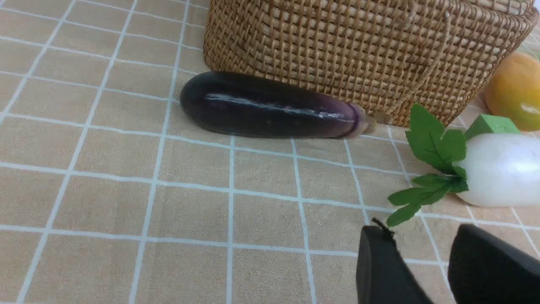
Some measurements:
[request] Judging from the image, how far is the radish at (502, 169) from the eggplant at (270, 105)?
[reply] 0.170 meters
[request] Compute the depth of the eggplant at (270, 105) in camera coordinates.
[reply] 0.270 meters
[request] Give the depth of the radish at (502, 169) relative to the camera.
[reply] 0.271 meters
[request] Along the viewing direction, how far away is the spot at pixel (453, 26)?
[reply] 0.281 meters
[request] Can you tell how far the spot at pixel (180, 287) is from the camera?
[reply] 0.195 meters
